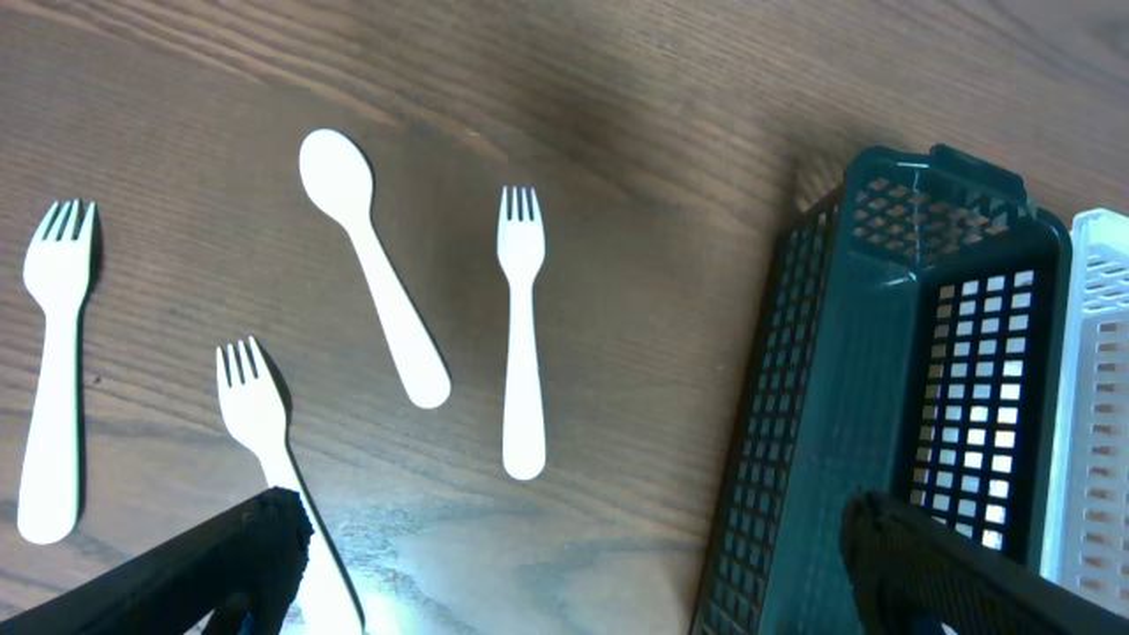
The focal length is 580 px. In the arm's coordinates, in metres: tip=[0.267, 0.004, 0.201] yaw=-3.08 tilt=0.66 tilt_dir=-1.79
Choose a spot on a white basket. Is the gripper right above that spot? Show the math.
White basket: pixel (1087, 505)
Where the gripper would land: (482, 449)
Offset right in the picture ≈ 0.368 m
Offset up in the picture ≈ -0.036 m
Picture right, in the arm's axes = (cos(yaw), sin(yaw)) = (cos(-3.08), sin(-3.08)) = (-0.998, -0.062)
Picture up, in the arm's axes = (-sin(yaw), cos(yaw)) = (0.062, -0.998)
Move = offset right × picture right + offset up × picture up = 0.368 × (-0.998, -0.062) + (-0.036) × (0.062, -0.998) = (-0.369, 0.013) m
New position = tip + move = (0.267, 0.004) + (-0.369, 0.013) = (-0.102, 0.017) m
Distance to move = √((-0.369)² + 0.013²) = 0.369 m
Lined up (within 0.02 m)? 0.369 ≥ 0.02, so no
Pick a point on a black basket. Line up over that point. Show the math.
Black basket: pixel (900, 397)
Where the gripper would land: (482, 449)
Offset right in the picture ≈ 0.250 m
Offset up in the picture ≈ 0.030 m
Picture right, in the arm's axes = (cos(yaw), sin(yaw)) = (cos(-3.08), sin(-3.08)) = (-0.998, -0.062)
Picture up, in the arm's axes = (-sin(yaw), cos(yaw)) = (0.062, -0.998)
Move = offset right × picture right + offset up × picture up = 0.250 × (-0.998, -0.062) + 0.030 × (0.062, -0.998) = (-0.248, -0.045) m
New position = tip + move = (0.267, 0.004) + (-0.248, -0.045) = (0.019, -0.041) m
Distance to move = √((-0.248)² + (-0.045)²) = 0.252 m
Already lined up (within 0.02 m)? 0.252 ≥ 0.02, so no
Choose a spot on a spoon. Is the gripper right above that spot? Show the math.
Spoon: pixel (336, 170)
Where the gripper would land: (482, 449)
Offset right in the picture ≈ -0.083 m
Offset up in the picture ≈ 0.146 m
Picture right, in the arm's axes = (cos(yaw), sin(yaw)) = (cos(-3.08), sin(-3.08)) = (-0.998, -0.062)
Picture up, in the arm's axes = (-sin(yaw), cos(yaw)) = (0.062, -0.998)
Move = offset right × picture right + offset up × picture up = -0.083 × (-0.998, -0.062) + 0.146 × (0.062, -0.998) = (0.092, -0.141) m
New position = tip + move = (0.267, 0.004) + (0.092, -0.141) = (0.359, -0.137) m
Distance to move = √(0.092² + (-0.141)²) = 0.168 m
Lined up (within 0.02 m)? 0.168 ≥ 0.02, so no
